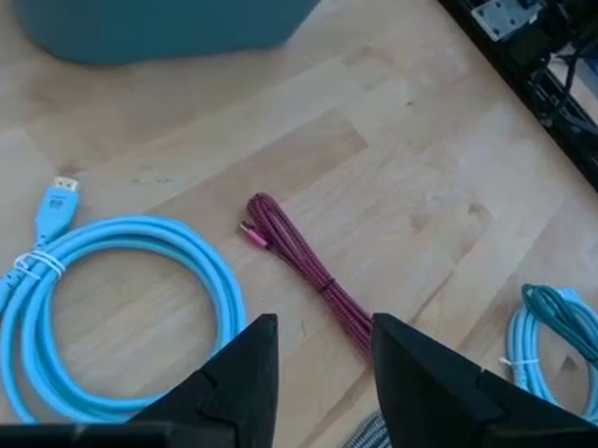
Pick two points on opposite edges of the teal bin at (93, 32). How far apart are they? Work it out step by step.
Actual size ≈ 21.3 cm
Edge pixels: (26, 32), (292, 32)
Apparent size = 292 - 26 = 266 px
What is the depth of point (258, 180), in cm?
35.7
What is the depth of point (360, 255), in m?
0.371
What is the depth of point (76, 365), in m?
0.255
